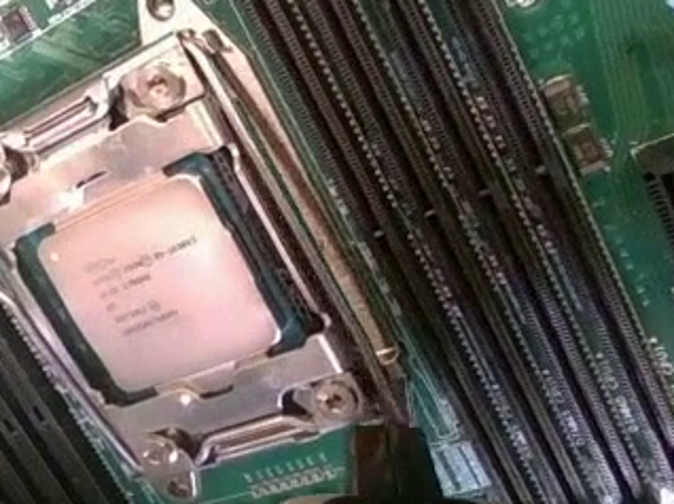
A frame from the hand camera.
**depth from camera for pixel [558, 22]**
Around 13.1 centimetres.

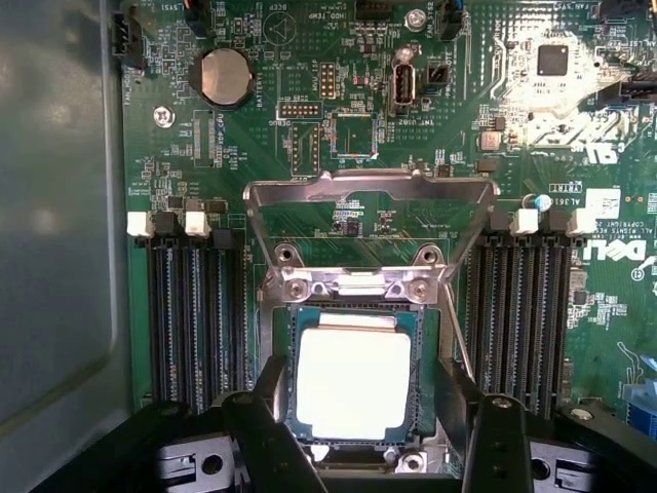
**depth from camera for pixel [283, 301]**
Around 15.5 centimetres.

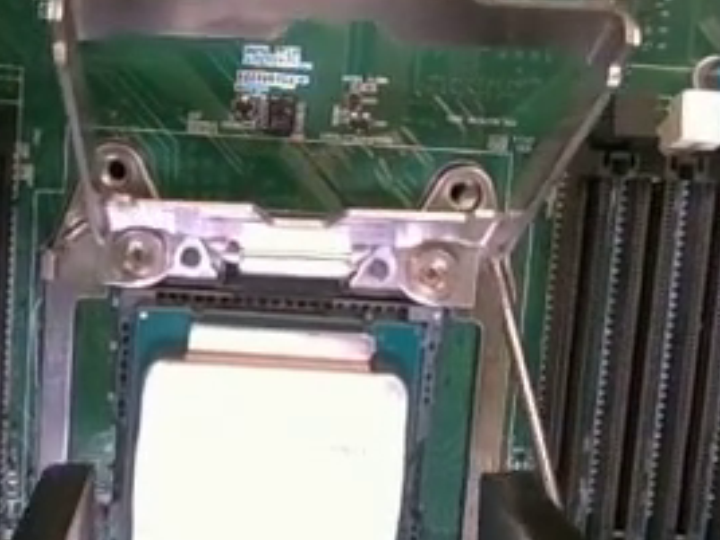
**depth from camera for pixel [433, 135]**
Around 17.1 centimetres.

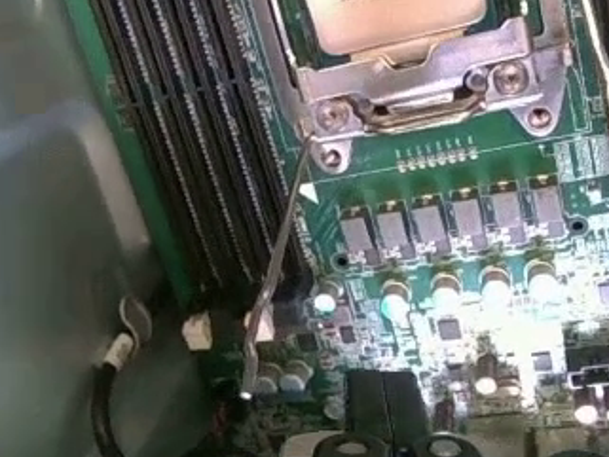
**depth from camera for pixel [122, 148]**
Around 22.0 centimetres.

